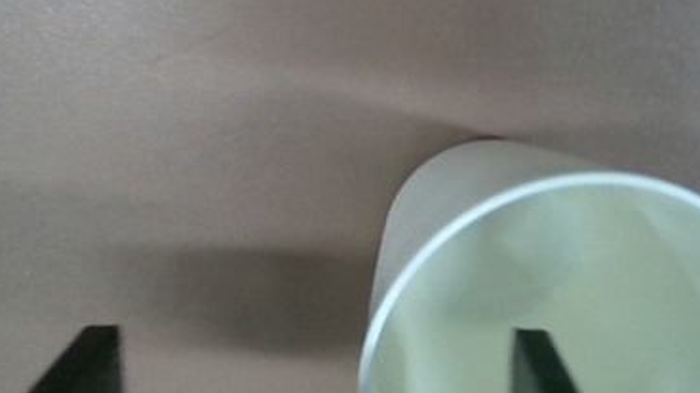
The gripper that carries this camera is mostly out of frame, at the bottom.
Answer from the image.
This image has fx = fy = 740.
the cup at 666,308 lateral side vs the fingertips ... Right
